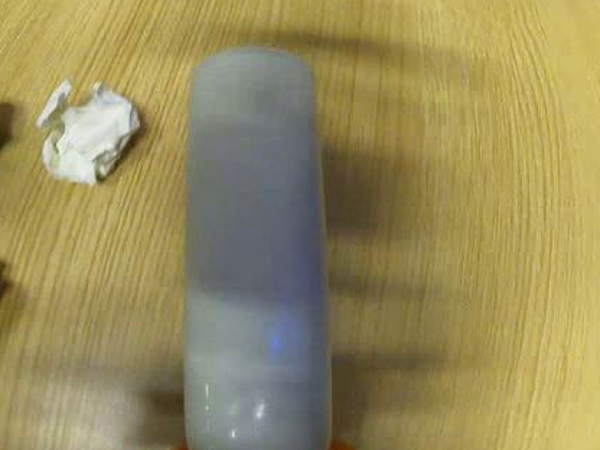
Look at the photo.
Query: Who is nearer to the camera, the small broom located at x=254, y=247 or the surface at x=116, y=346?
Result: Closer: the small broom located at x=254, y=247
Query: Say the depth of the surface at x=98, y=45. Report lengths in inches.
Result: That's 8.0 inches.
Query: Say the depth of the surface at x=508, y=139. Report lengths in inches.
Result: Approximately 8.6 inches.
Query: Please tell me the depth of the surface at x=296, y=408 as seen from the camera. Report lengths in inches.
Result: 4.0 inches.
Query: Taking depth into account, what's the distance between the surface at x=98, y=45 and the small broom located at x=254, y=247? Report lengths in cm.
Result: Around 17.3 centimeters.
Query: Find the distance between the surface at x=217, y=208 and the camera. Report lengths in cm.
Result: Approximately 11.1 centimeters.
